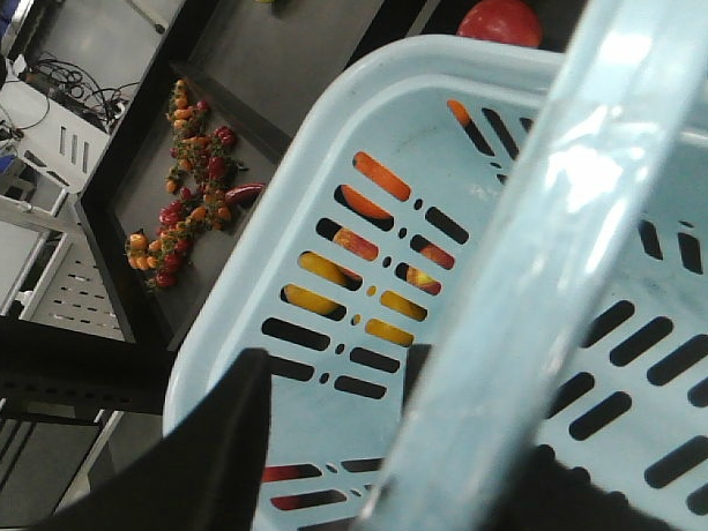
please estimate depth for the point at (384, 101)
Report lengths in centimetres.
The point at (384, 101) sits 22.4 cm from the camera.
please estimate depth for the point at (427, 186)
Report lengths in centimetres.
The point at (427, 186) sits 27.7 cm from the camera.
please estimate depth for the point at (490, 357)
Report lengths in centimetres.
The point at (490, 357) sits 7.4 cm from the camera.
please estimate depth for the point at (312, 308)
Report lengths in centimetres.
The point at (312, 308) sits 28.5 cm from the camera.
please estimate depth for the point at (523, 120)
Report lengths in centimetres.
The point at (523, 120) sits 19.8 cm from the camera.
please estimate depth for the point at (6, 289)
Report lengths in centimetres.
The point at (6, 289) sits 130.0 cm from the camera.
